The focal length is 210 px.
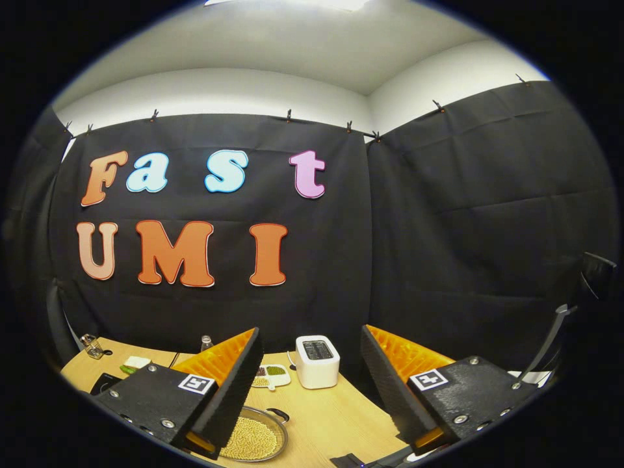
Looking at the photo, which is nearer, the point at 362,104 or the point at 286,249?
the point at 286,249

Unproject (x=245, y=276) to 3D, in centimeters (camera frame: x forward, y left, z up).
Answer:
(81.4, 27.5, -19.9)

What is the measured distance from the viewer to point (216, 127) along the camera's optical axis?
799mm

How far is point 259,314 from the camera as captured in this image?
0.82m

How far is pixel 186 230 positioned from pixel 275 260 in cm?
39.7

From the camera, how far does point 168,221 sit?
0.70 m

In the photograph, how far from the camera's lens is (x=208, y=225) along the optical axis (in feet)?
2.51

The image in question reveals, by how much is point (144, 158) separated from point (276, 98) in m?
1.00

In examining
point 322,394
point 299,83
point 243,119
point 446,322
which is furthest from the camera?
point 299,83

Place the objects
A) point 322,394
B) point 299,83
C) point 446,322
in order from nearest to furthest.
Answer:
point 322,394
point 446,322
point 299,83

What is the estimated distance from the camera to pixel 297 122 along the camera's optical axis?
95.2 centimetres

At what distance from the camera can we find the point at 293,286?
0.90m

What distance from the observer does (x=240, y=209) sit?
816 millimetres

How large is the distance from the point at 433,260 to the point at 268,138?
0.96 m

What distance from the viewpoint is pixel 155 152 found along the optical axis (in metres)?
0.68

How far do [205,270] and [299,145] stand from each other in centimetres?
78.5

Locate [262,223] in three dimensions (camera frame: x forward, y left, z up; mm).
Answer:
(852, 205, 51)

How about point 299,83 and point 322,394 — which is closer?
point 322,394

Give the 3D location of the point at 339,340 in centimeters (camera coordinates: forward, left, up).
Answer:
(95.3, -14.8, -63.3)

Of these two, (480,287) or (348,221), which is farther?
(348,221)

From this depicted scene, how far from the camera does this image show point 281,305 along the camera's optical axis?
2.850 feet

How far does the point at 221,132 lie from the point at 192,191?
1.157ft

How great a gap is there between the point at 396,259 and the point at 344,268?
257 mm
